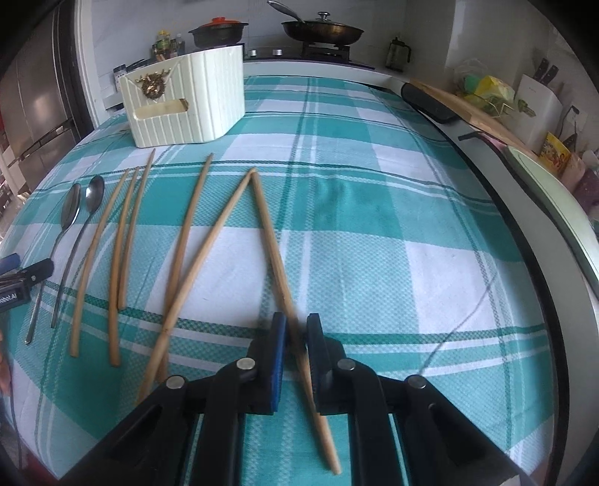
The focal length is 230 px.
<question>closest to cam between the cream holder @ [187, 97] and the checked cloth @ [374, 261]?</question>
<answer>checked cloth</answer>
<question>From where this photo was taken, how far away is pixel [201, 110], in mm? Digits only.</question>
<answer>220</answer>
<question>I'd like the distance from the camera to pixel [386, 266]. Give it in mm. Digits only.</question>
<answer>154</answer>
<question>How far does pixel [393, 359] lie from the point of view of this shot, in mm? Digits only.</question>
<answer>116</answer>
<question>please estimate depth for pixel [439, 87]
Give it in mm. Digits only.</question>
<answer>534</answer>
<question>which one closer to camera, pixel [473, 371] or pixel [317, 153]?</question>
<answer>pixel [473, 371]</answer>
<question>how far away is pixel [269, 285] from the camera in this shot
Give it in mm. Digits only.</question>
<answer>144</answer>
